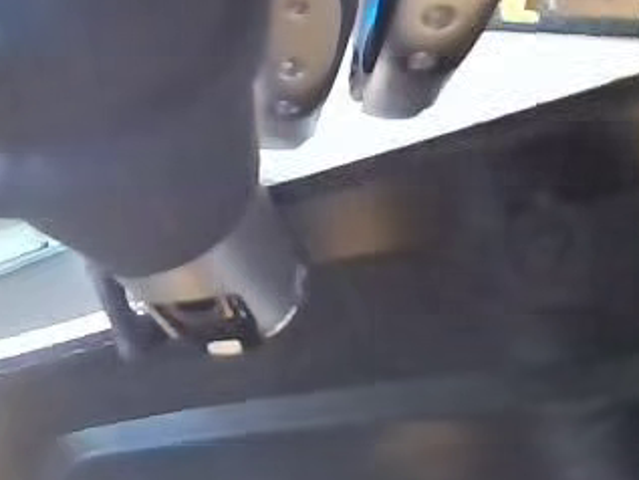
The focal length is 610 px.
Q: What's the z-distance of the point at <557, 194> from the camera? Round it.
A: It's roughly 0.11 meters from the lens.
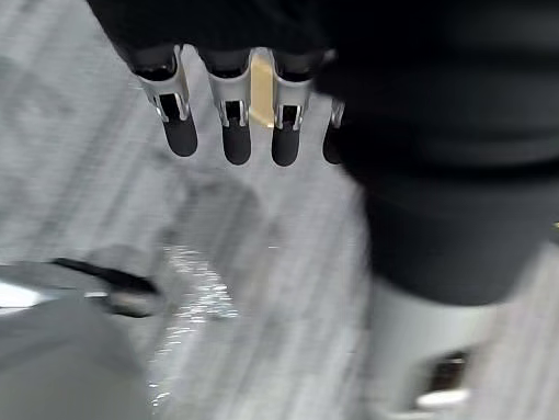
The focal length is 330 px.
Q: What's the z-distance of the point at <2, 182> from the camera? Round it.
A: It's roughly 0.60 meters from the lens.
